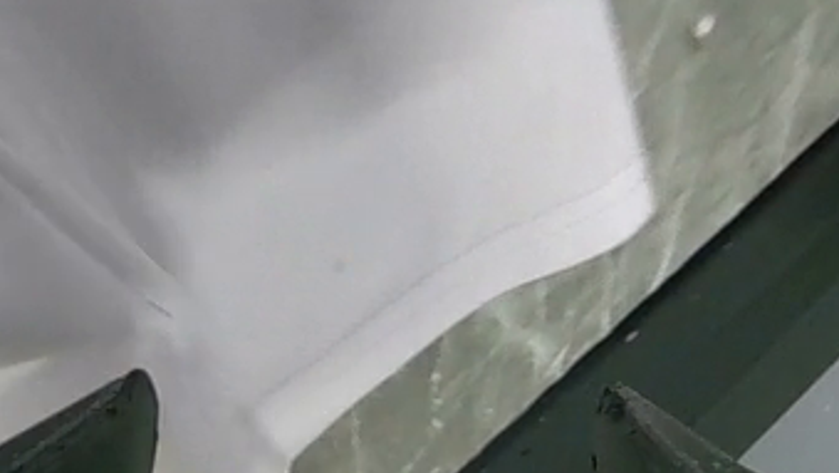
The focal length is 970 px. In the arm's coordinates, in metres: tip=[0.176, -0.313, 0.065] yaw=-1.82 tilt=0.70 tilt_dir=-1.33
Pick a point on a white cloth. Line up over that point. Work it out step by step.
White cloth: pixel (115, 60)
Where the gripper would land: (209, 253)
Error right in the image ≈ -0.013 m
Error up in the image ≈ 0.041 m
Image right, in the arm's axes = (cos(yaw), sin(yaw)) = (cos(-1.82), sin(-1.82)) = (-0.247, -0.969)
Image up, in the arm's axes = (-sin(yaw), cos(yaw)) = (0.969, -0.247)
Move = error right · image right + error up · image up = -0.013 · (-0.247, -0.969) + 0.041 · (0.969, -0.247) = (0.043, 0.002) m
Goal = tip + move = (0.176, -0.313) + (0.043, 0.002) = (0.219, -0.311) m
Length of the move = √(0.043² + 0.002²) = 0.043 m
Already lined up (within 0.02 m)? 0.043 ≥ 0.02, so no
